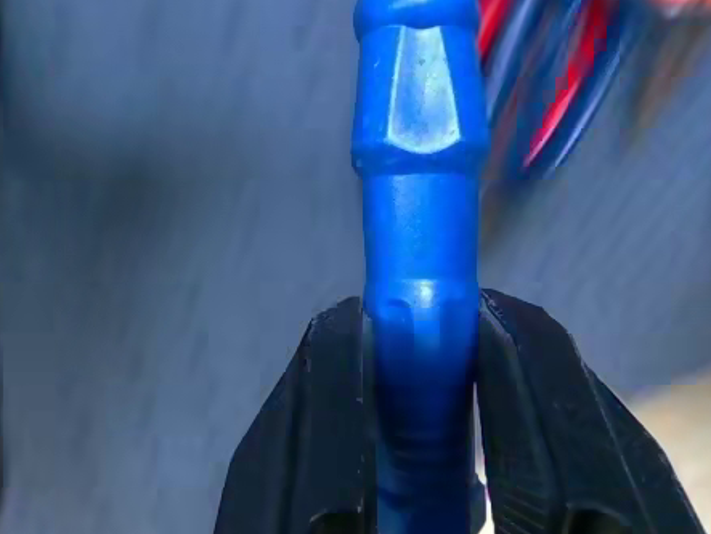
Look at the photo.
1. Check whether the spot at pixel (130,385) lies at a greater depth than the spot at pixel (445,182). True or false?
True.
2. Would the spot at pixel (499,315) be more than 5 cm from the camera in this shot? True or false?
True.
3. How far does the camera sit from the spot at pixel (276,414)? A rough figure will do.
About 7 cm.
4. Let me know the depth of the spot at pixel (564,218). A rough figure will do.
About 27 cm.
